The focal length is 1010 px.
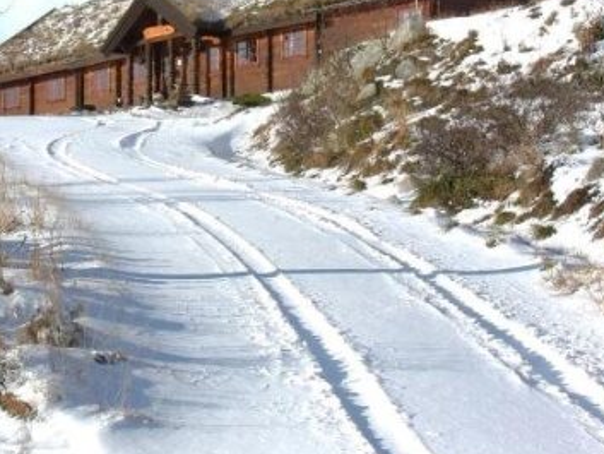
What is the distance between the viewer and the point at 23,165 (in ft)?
58.9

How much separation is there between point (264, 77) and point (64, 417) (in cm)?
2925

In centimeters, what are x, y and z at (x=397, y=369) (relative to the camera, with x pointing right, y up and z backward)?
(63, -94, -679)

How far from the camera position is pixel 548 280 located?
9.55 meters

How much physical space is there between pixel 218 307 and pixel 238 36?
28054 millimetres

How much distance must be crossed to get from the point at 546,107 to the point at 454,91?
3.80 metres

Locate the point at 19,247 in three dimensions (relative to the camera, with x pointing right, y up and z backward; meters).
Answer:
(-2.59, -0.19, -9.09)

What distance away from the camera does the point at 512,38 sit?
65.9ft

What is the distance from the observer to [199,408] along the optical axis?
601 cm

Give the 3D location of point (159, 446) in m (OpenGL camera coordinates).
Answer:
(-0.77, -1.19, -5.45)

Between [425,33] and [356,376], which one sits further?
[425,33]

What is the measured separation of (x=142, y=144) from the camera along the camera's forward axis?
22.5 meters

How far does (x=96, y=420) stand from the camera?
564 cm

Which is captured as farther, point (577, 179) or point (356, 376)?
point (577, 179)

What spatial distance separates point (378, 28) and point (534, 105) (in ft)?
49.4

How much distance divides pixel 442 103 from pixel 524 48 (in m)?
2.36

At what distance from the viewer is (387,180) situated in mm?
15442

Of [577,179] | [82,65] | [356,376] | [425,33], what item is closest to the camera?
[356,376]

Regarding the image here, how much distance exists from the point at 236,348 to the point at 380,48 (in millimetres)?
16535

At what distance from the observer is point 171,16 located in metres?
35.2

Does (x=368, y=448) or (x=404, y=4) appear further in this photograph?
(x=404, y=4)

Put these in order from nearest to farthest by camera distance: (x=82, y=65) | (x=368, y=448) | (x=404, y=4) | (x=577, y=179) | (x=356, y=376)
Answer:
(x=368, y=448) → (x=356, y=376) → (x=577, y=179) → (x=404, y=4) → (x=82, y=65)

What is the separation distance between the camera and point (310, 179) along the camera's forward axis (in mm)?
17500
